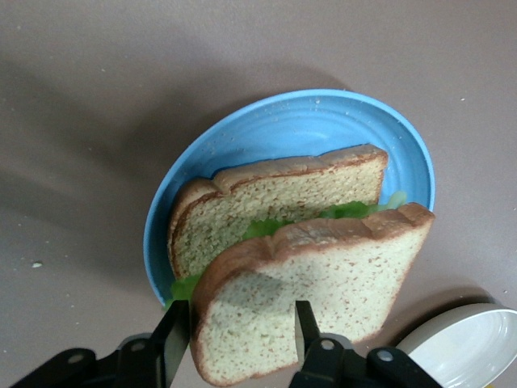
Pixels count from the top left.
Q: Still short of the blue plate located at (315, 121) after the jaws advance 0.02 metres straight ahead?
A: yes
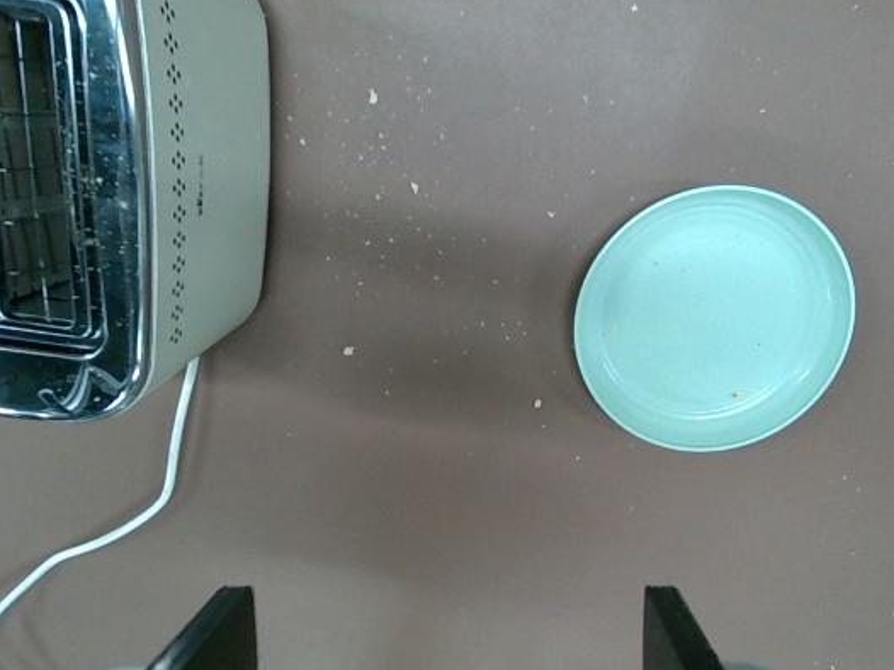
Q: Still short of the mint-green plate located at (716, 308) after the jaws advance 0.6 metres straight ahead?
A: no
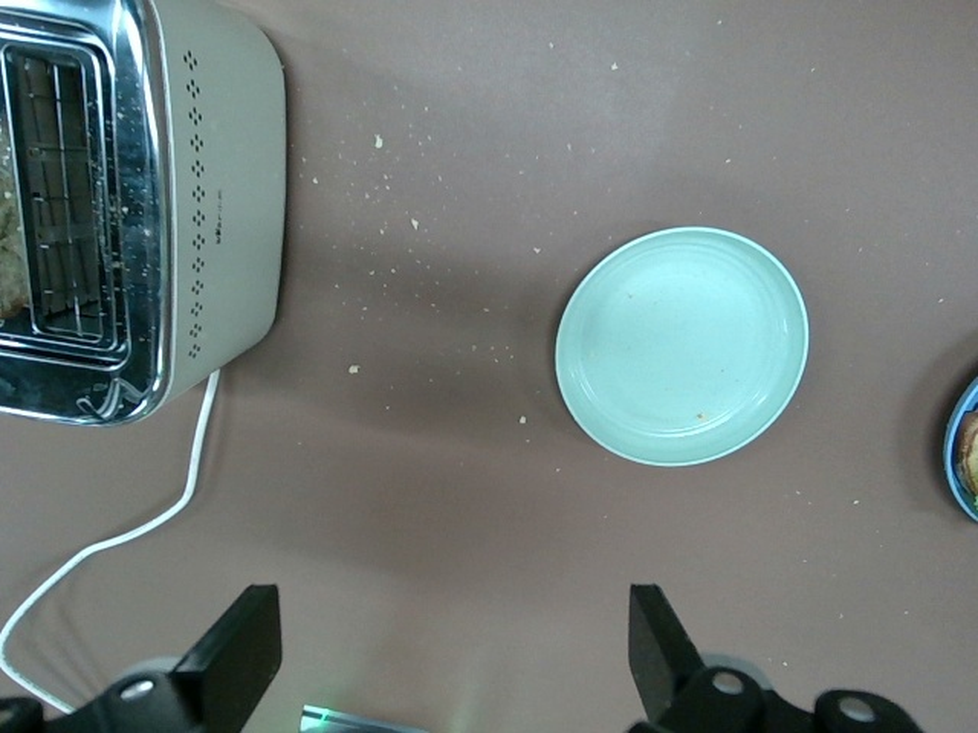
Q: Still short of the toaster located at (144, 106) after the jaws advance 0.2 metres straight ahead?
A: no
